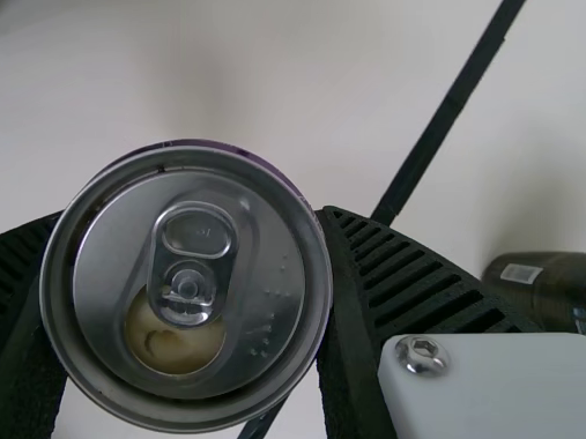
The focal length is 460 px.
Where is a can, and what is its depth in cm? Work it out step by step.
Pixel: (187, 260)
Edge pixels: (185, 140), (185, 432)
Size in pixels = 432 − 140 = 292 px
True size ≈ 5.3 cm
Distance from the camera = focal length × true size ÷ size in pixels = 460 × 5.3 ÷ 292 = 8.3 cm
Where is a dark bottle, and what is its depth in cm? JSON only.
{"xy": [554, 287], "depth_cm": 29.8}
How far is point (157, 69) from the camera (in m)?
0.331
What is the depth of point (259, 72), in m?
0.343
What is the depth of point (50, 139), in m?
0.317
